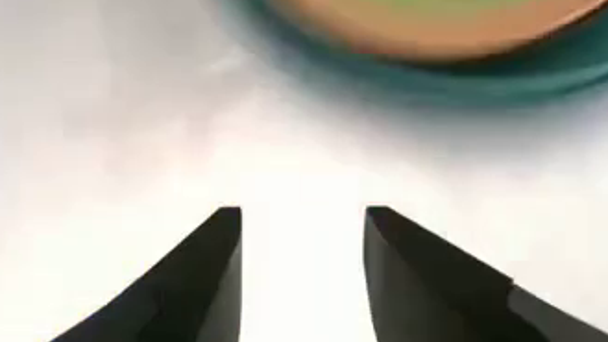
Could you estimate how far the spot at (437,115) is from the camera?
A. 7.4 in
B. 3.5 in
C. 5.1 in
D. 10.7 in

D. 10.7 in

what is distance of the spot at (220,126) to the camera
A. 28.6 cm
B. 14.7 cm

A. 28.6 cm

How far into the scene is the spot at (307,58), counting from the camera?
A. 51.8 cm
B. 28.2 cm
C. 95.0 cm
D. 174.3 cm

B. 28.2 cm

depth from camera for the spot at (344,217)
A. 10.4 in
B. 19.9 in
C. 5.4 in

A. 10.4 in

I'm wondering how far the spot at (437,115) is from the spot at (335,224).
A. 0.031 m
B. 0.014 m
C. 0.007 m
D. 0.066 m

D. 0.066 m

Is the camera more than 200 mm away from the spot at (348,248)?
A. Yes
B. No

A. Yes

